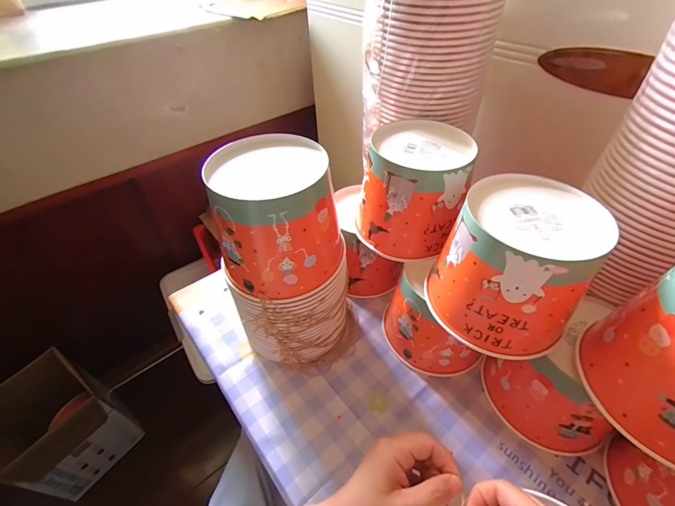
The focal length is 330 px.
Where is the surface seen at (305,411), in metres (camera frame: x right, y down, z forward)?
(-0.043, 0.215, 0.451)

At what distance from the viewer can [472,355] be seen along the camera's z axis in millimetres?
468

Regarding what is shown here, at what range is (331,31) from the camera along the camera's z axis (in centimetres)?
95.2

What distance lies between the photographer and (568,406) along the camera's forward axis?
0.36 meters

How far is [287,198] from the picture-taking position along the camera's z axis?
313 millimetres

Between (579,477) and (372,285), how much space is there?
359 mm

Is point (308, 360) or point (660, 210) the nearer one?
point (660, 210)

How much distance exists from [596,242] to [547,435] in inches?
10.14

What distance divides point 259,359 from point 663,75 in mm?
566

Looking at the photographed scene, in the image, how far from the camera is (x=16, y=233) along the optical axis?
0.75m

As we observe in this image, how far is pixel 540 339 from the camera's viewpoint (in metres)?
0.34

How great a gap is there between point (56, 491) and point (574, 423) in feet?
4.14

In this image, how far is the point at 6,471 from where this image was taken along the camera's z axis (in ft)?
2.46

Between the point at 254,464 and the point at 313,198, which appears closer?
the point at 313,198

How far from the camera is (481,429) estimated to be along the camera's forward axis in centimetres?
43.4

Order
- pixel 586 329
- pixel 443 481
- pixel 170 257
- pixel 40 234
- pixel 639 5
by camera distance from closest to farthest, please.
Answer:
pixel 443 481
pixel 586 329
pixel 639 5
pixel 40 234
pixel 170 257

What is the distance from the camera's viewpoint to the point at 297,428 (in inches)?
17.15

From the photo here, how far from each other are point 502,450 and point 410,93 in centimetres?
48.3

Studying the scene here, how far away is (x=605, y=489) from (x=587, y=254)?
12.41 inches

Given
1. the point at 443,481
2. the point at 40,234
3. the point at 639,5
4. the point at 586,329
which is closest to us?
the point at 443,481

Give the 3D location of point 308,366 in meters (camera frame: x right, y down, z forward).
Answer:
(-0.044, 0.171, 0.498)

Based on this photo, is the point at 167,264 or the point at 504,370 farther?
the point at 167,264

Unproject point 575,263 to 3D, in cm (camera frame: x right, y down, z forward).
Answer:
(19.8, 0.9, 27.5)
